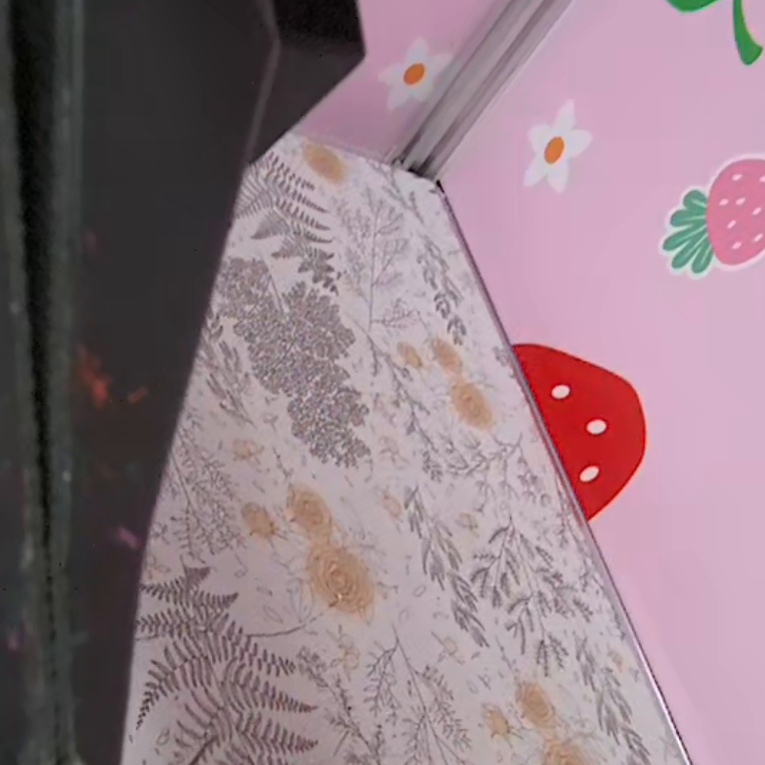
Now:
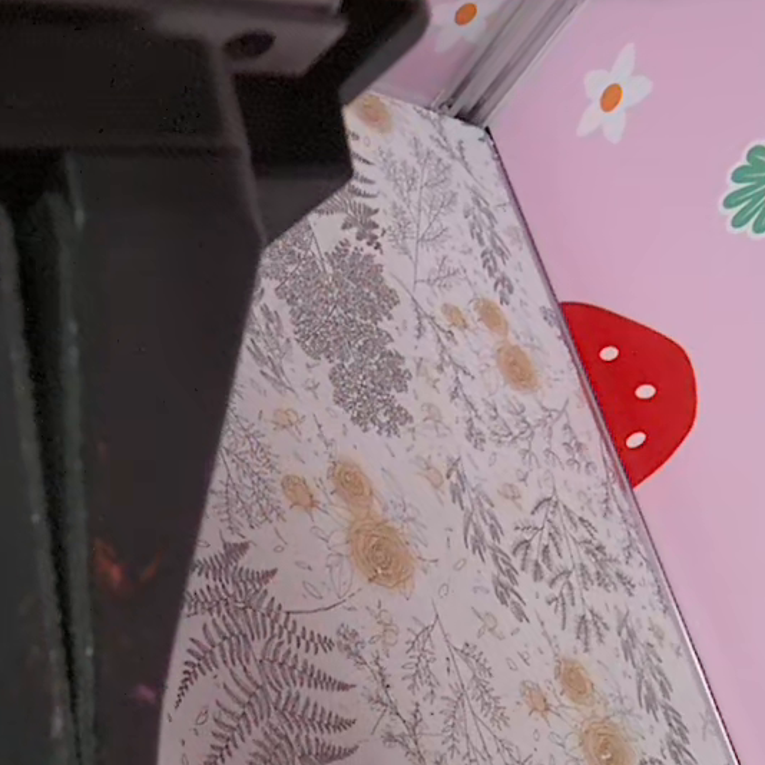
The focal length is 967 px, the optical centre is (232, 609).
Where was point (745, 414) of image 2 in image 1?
[694, 445]
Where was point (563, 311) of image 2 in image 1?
[516, 352]
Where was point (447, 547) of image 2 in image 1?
[406, 574]
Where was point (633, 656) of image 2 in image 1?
[593, 681]
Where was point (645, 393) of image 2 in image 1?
[596, 428]
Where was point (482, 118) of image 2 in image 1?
[432, 171]
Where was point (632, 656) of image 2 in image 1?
[592, 681]
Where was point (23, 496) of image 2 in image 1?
moved
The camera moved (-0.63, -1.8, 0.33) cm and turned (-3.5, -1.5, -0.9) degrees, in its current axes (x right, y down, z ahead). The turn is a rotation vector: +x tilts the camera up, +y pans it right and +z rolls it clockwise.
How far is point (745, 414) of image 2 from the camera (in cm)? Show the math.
Same point in image 1: (694, 445)
Lens distortion: small, but non-square pixels can throw off triangulation
Depth ≈ 64.1 cm
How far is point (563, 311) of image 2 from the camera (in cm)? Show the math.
Same point in image 1: (516, 352)
Lens distortion: small, but non-square pixels can throw off triangulation
Depth ≈ 76.6 cm
